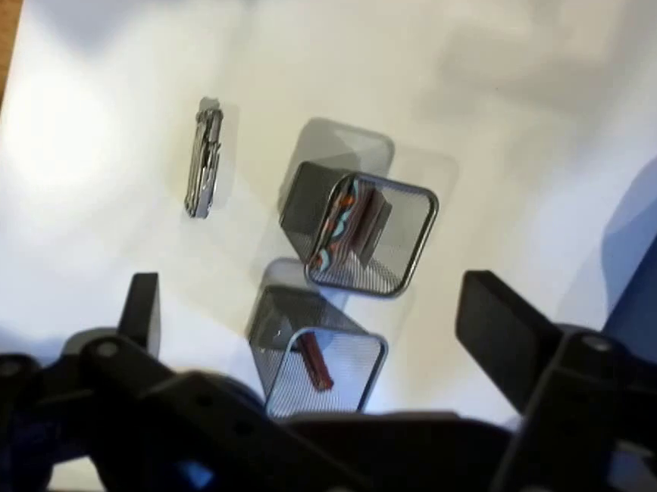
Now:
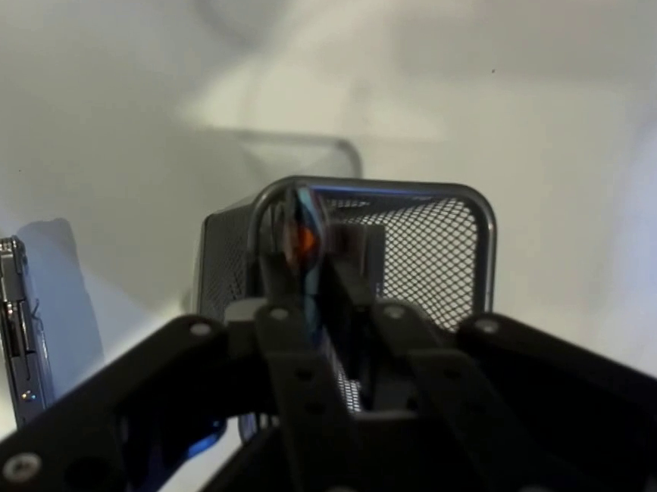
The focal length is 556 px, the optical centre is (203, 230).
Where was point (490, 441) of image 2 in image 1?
on the gripper
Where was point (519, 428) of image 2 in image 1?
on the gripper
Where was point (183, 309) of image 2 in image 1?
[279, 170]
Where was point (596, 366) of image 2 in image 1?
on the gripper
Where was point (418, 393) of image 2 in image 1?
on the gripper
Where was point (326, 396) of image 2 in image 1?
on the gripper
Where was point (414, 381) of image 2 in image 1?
on the gripper
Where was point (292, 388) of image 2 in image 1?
on the gripper
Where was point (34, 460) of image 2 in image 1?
on the gripper
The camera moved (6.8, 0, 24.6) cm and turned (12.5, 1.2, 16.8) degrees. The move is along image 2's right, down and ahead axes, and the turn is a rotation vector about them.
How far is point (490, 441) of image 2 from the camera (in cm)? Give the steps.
In image 1: it moves with the camera, so can't triangulate
Depth ≈ 8.0 cm
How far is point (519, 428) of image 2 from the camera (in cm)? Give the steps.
In image 1: it moves with the camera, so can't triangulate
Depth ≈ 8.4 cm
